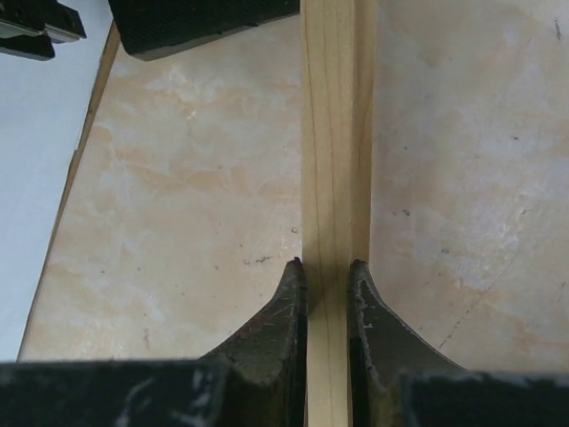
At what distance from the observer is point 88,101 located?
7.87 inches

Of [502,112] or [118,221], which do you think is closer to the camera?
[502,112]

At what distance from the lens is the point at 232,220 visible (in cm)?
19.7

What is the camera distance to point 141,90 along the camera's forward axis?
19.3 centimetres

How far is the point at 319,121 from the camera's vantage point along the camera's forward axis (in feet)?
0.431

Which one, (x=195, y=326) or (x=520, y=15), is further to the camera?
(x=195, y=326)

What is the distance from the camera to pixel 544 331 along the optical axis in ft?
0.564

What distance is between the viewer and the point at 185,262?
207 millimetres

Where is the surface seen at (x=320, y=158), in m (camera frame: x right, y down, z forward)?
(0.011, -0.016, 0.133)

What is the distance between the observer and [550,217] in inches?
6.35

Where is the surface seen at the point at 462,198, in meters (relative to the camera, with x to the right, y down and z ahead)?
(0.069, -0.006, 0.169)

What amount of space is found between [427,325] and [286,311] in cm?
10.5

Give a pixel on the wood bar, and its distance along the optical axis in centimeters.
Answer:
(335,112), 12.9 centimeters

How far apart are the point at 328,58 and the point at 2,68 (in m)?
0.153

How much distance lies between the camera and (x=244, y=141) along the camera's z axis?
0.187m

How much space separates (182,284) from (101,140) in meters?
0.071

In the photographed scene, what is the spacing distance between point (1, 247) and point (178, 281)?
88 millimetres

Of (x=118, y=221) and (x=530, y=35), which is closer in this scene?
(x=530, y=35)
